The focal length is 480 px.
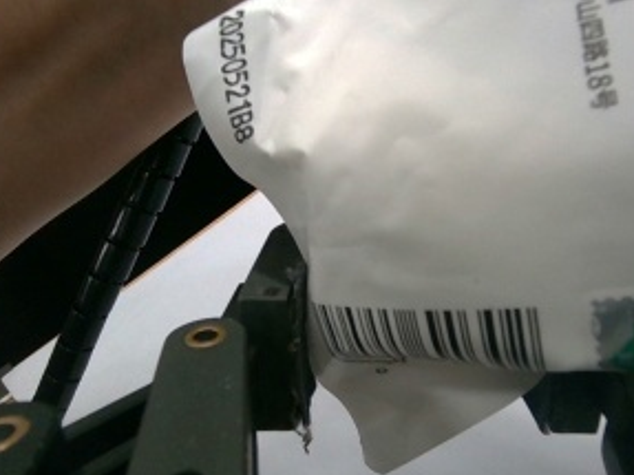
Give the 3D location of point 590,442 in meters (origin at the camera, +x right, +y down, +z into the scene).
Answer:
(0.101, 0.076, 0.169)

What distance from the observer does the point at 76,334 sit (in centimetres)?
13.3

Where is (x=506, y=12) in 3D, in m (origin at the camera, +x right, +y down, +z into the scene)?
(0.024, -0.029, 0.058)

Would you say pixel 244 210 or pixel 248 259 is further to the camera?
pixel 244 210

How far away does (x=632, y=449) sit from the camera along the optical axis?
0.187ft

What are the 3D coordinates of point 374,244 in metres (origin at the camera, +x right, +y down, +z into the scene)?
(0.008, 0.001, 0.067)

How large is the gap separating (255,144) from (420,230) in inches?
1.10

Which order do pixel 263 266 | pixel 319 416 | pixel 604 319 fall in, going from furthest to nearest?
1. pixel 319 416
2. pixel 263 266
3. pixel 604 319

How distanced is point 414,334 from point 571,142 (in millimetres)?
33

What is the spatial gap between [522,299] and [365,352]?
0.025 m

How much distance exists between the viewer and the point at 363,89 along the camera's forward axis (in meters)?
0.064

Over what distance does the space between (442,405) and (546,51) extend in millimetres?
56

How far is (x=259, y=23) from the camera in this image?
0.236ft

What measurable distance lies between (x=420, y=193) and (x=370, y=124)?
0.012 metres

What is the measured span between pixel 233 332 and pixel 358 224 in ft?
0.079

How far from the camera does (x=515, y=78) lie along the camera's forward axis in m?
0.057

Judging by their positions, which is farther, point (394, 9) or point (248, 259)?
point (248, 259)

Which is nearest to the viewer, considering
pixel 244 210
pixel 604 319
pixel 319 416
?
pixel 604 319

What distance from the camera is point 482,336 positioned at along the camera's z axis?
64 millimetres

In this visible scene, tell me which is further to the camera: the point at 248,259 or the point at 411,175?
the point at 248,259

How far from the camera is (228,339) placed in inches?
2.73

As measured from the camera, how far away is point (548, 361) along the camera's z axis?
0.201ft

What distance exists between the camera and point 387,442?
0.285 ft
